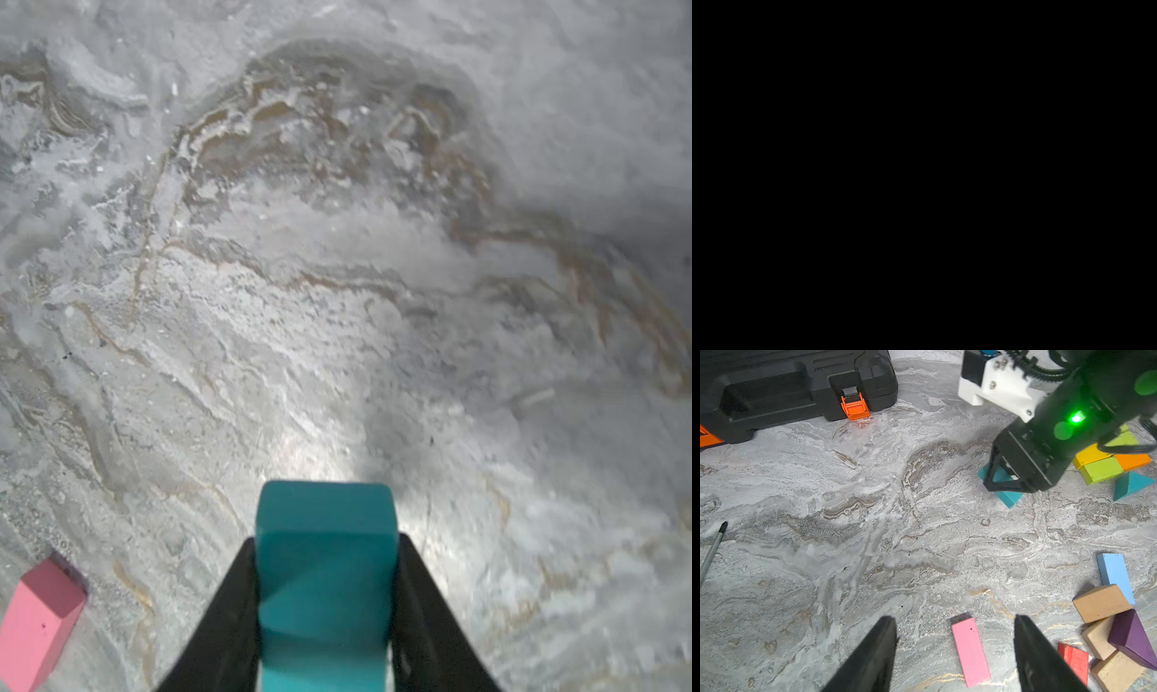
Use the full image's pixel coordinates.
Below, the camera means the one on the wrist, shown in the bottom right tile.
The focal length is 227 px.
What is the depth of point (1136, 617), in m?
0.254
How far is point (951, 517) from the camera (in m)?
0.338
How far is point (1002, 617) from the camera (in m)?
0.289
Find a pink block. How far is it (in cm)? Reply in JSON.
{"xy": [970, 651], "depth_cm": 26.3}
